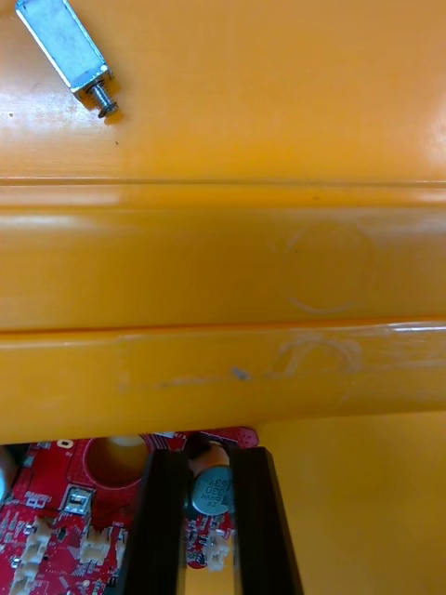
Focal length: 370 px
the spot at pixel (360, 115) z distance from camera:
0.104 m
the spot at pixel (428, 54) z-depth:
0.102 m
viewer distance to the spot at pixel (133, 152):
0.099 m
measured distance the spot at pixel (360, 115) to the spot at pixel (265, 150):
0.029 m
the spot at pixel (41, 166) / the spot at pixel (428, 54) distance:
0.112 m
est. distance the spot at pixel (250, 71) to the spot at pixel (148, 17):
0.029 m
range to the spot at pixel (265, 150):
0.103 m
